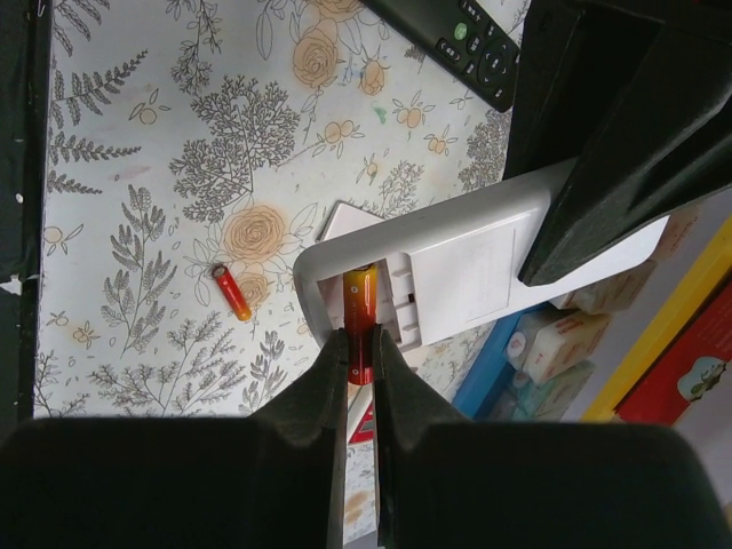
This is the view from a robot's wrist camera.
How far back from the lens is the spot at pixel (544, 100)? 5.3 in.
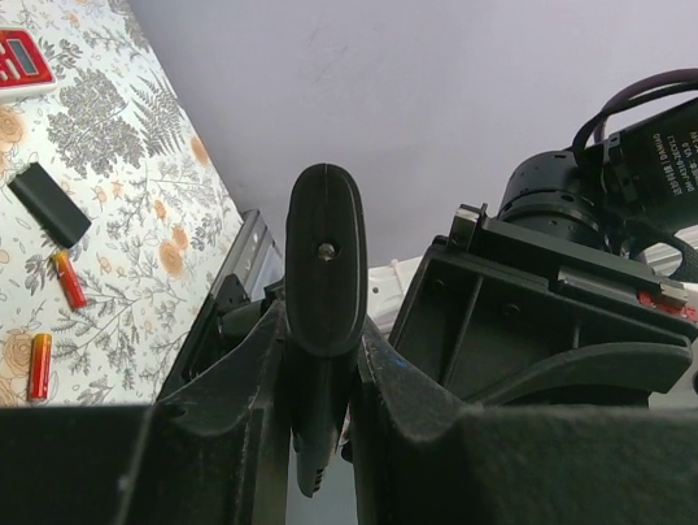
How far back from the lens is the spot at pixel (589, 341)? 7.3 in.
